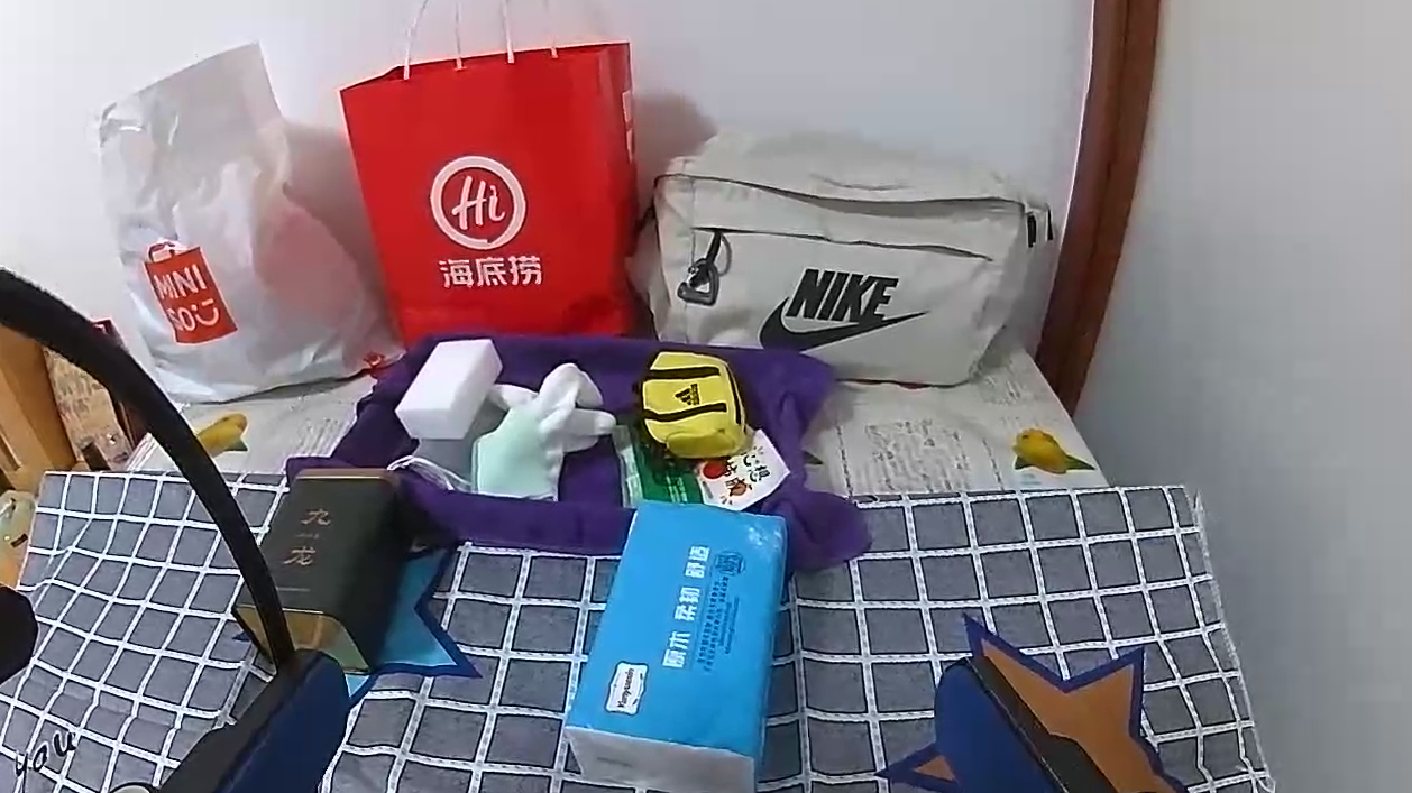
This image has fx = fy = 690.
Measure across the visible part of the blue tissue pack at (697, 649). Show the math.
Physical size ≈ 8.7 cm
Opposite edges: (596, 635), (772, 660)
Size in the image = √((772 - 596)² + (660 - 635)²) = 178 px
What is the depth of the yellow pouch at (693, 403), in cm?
49.9
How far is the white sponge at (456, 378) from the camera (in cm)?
52.9
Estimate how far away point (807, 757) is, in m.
0.325
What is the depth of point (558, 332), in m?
0.615
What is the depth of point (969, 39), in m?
0.540
